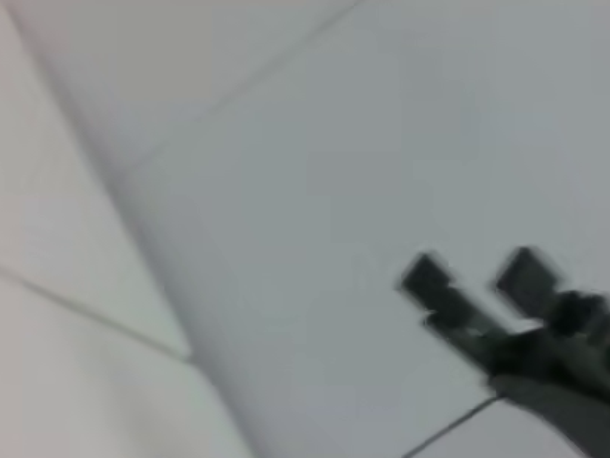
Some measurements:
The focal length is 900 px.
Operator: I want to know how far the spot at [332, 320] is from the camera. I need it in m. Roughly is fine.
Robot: 0.76 metres
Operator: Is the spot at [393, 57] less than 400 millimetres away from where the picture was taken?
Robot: no
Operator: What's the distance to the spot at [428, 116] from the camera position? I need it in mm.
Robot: 776 millimetres
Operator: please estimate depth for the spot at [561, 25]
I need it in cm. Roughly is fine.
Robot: 76 centimetres
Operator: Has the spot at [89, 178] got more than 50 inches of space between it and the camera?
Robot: no
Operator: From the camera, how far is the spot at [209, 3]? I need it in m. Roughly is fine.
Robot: 0.86 metres
